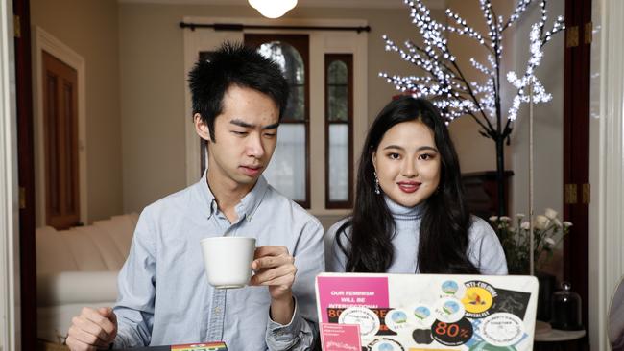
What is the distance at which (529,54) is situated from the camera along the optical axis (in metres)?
3.78

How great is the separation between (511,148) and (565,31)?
61.9 inches

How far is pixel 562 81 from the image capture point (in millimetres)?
3410

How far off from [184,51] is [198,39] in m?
0.18

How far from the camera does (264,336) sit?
136cm

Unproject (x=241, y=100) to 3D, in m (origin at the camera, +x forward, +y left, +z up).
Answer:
(1.31, 0.16, 0.17)

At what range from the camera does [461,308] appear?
809mm

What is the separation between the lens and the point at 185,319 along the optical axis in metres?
1.35

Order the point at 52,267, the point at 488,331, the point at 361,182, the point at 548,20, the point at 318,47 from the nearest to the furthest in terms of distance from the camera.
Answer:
the point at 488,331 → the point at 361,182 → the point at 52,267 → the point at 548,20 → the point at 318,47

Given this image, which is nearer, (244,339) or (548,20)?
(244,339)

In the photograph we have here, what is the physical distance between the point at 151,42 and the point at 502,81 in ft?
11.7

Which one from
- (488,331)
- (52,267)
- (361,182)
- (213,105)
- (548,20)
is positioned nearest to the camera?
(488,331)

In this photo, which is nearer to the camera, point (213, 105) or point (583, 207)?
point (213, 105)

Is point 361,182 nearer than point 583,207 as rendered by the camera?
Yes

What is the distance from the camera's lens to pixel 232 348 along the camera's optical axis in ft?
4.42

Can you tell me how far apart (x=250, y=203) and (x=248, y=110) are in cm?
24

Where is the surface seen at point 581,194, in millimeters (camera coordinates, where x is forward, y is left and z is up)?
(2346, -1081, -75)

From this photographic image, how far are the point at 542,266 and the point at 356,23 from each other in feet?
13.2

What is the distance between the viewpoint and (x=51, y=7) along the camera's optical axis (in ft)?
12.4

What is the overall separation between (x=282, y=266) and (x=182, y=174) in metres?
5.14

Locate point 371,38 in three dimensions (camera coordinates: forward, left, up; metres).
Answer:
(6.20, -0.63, 1.45)

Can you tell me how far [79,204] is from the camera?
4.31 meters

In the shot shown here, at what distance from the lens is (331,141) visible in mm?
6160
